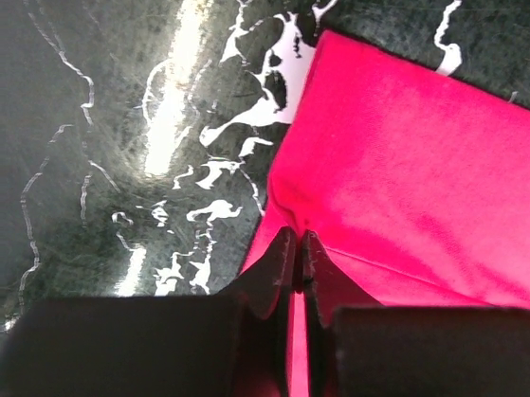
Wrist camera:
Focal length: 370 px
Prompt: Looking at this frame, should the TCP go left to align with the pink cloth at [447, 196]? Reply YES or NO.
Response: NO

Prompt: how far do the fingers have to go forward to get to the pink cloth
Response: 2.1 cm

